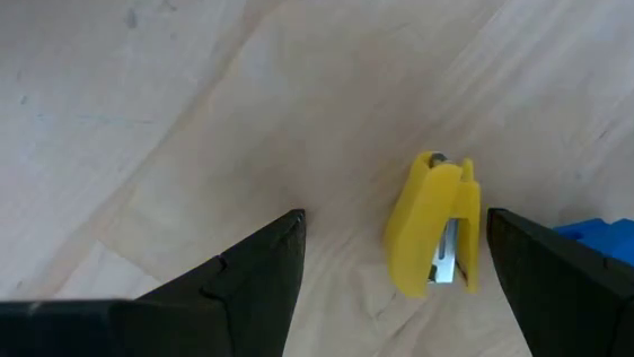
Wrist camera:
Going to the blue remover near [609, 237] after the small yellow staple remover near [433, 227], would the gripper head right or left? right
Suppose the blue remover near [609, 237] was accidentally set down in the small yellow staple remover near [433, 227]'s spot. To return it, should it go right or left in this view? right
